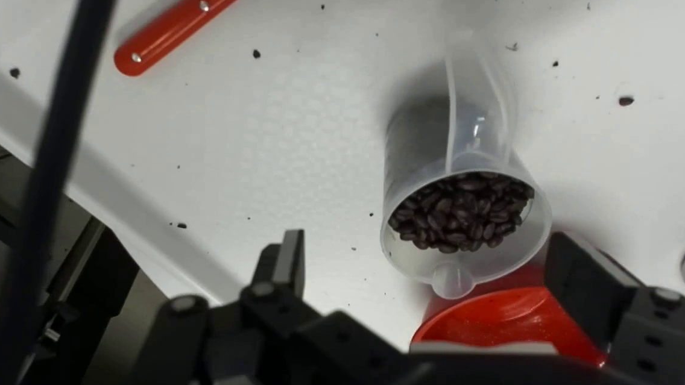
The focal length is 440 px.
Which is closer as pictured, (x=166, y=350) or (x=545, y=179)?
(x=166, y=350)

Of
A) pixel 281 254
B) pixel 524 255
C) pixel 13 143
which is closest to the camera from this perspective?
pixel 281 254

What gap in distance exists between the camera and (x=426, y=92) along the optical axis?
269 mm

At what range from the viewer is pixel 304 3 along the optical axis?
236 millimetres

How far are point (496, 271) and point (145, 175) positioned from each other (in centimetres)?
24.0

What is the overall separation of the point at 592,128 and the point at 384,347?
0.258 meters

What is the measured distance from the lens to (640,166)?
0.304 metres

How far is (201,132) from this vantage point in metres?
0.287

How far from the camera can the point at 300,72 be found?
0.261 metres

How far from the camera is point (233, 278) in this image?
380mm

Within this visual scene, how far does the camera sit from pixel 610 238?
34.7 cm

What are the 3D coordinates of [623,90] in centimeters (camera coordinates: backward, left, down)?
(-26.9, -17.0, -6.2)

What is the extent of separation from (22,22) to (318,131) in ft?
0.569

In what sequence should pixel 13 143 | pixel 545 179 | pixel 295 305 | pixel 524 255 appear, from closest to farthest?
pixel 295 305 < pixel 524 255 < pixel 13 143 < pixel 545 179

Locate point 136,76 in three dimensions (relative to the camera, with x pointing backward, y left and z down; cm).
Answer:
(-25.2, 11.7, -6.6)

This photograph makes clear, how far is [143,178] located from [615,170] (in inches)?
12.92

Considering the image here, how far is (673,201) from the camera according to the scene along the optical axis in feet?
1.058

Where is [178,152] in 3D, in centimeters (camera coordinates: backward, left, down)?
(-29.8, 11.1, -2.7)

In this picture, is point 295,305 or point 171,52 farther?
point 171,52

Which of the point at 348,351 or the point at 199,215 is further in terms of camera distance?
the point at 199,215

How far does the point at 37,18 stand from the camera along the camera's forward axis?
0.787 ft

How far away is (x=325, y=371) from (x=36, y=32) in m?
0.259

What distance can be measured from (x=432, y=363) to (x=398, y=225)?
0.156m
